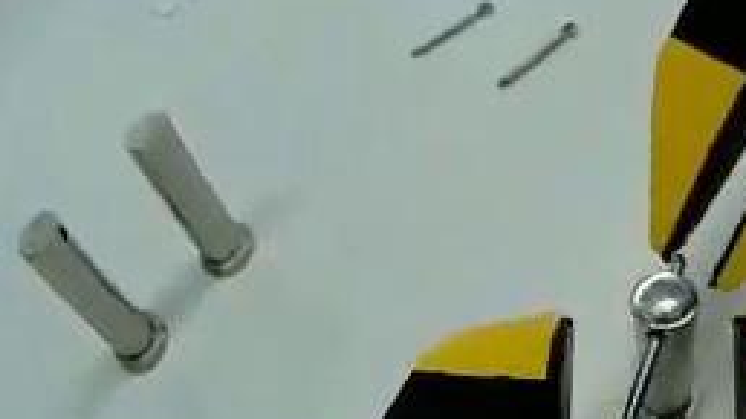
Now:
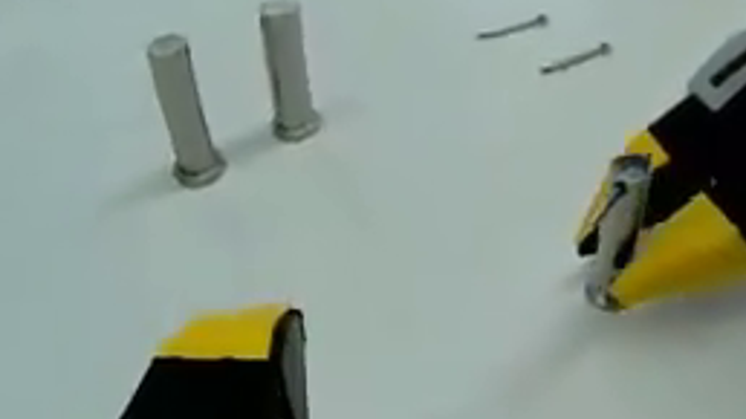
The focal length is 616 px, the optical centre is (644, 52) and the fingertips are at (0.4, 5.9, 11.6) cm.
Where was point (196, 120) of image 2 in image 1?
[108, 297]
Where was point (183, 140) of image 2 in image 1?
[104, 323]
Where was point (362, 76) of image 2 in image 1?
[289, 152]
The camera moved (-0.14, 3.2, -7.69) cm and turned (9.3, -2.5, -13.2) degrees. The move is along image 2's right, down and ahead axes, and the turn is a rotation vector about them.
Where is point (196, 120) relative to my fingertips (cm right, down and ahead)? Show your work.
In image 1: (108, 297)
Lens distortion: too large to triangulate
Depth ≈ 20.6 cm
Right of the camera ≈ -18.7 cm
Down from the camera ≈ 2.8 cm
From the fingertips = (right, down, depth) - fingertips = (-18.7, 2.8, 20.6) - (0.4, 5.9, 11.6) = (-19.1, -3.1, 9.0) cm
Between the fingers? no
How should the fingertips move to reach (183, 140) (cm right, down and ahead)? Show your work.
In image 1: (104, 323)
Lens distortion: too large to triangulate
Depth ≈ 20.2 cm
Right of the camera ≈ -19.2 cm
Down from the camera ≈ 3.7 cm
From the fingertips = (right, down, depth) - fingertips = (-19.2, 3.7, 20.2) - (0.4, 5.9, 11.6) = (-19.6, -2.2, 8.6) cm
Between the fingers? no
